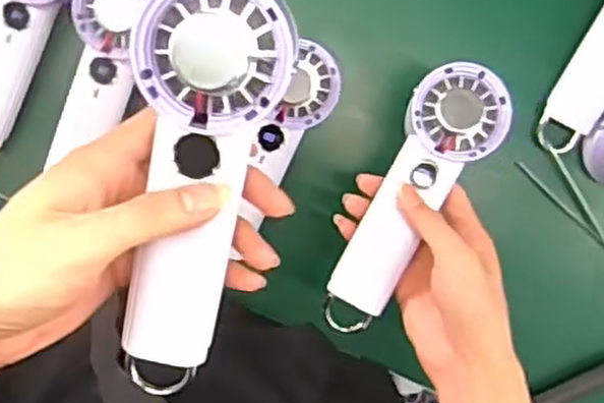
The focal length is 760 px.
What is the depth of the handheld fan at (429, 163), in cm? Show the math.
Edges: (495, 75), (325, 318)
Physical size ≈ 20.2 cm
Size in the image = √((495 − 325)² + (318 − 75)²) = 297 px
Distance from the camera = focal length × physical size / size in the image = 760 × 20.2 / 297 = 51.7 cm
